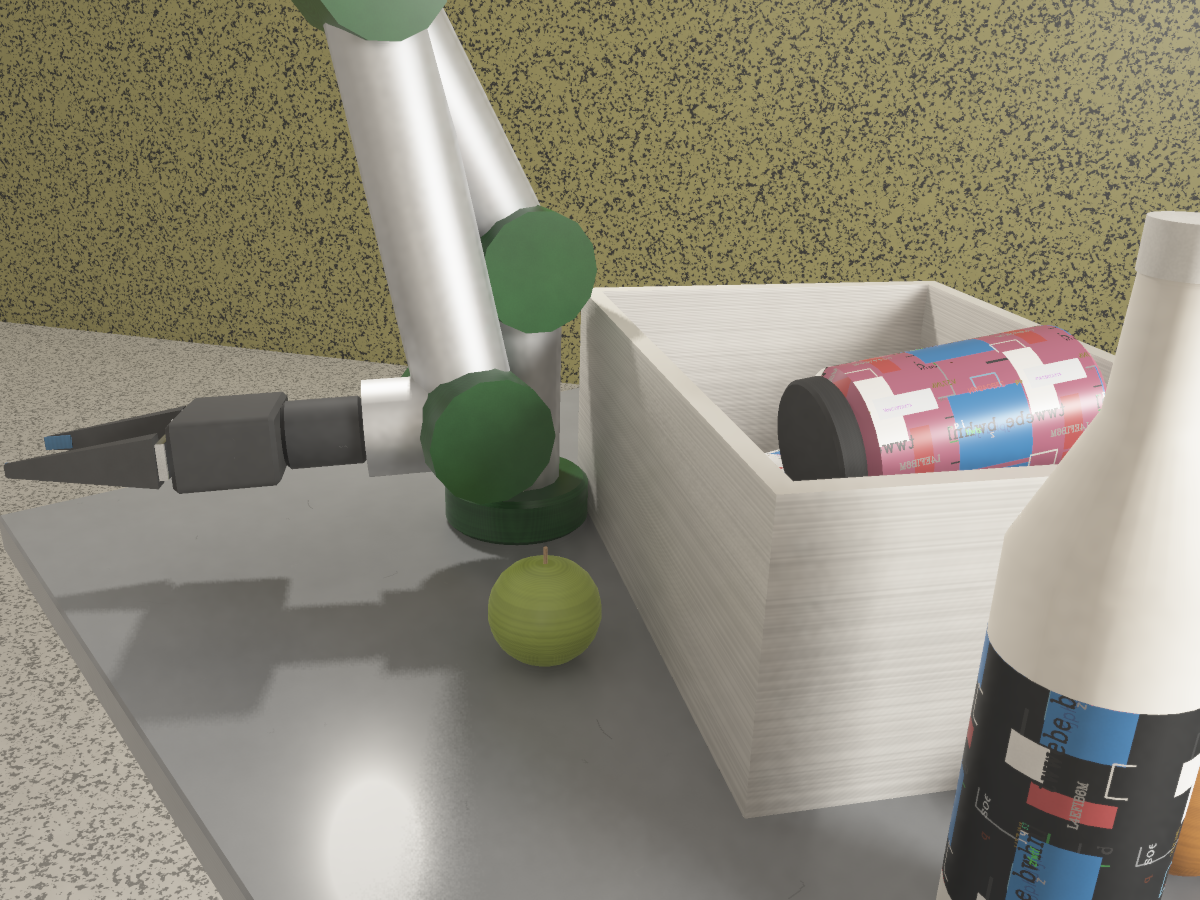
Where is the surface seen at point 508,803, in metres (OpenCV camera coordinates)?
(-0.044, 0.172, 0.506)

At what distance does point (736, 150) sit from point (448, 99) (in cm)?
250.9

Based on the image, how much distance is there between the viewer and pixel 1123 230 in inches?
111.66

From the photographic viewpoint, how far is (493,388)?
0.648 meters

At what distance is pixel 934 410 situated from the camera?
1.678ft

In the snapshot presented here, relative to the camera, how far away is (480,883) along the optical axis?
0.457 metres

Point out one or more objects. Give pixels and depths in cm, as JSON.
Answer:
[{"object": "jar", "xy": [943, 408], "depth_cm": 51.2}]

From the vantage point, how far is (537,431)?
26.45 inches

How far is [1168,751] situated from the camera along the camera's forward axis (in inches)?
13.37

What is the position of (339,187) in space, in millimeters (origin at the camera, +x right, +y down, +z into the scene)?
(-846, -853, 3383)

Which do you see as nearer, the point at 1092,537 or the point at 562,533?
the point at 1092,537

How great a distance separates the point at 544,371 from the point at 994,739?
0.447 meters

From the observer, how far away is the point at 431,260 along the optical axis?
2.115 feet

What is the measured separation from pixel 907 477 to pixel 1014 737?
13.4cm

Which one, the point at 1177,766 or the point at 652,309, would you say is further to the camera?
the point at 652,309

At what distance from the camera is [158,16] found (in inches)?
131.53

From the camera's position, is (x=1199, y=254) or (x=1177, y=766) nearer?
(x=1199, y=254)

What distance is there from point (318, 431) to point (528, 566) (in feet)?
0.550
